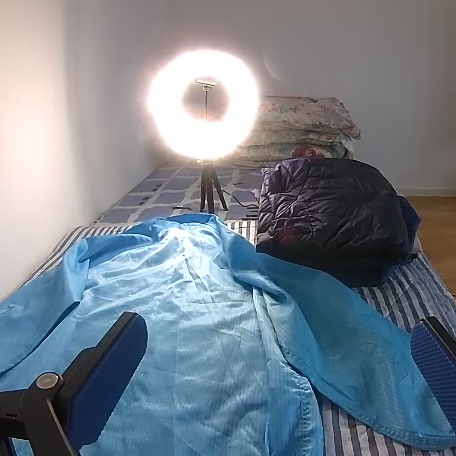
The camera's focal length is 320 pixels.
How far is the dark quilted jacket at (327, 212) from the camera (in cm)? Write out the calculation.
Actual span ≈ 29.1 cm
Opposite edges: (259, 209), (402, 216)
Span in the image = √((402 − 259)² + (216 − 209)²) = 143 px
Distance from the camera = focal length × actual span / span in the image = 320 × 29.1 / 143 = 65.1 cm
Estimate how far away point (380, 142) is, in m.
1.846
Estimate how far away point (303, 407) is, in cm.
34.4
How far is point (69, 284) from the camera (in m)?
0.552
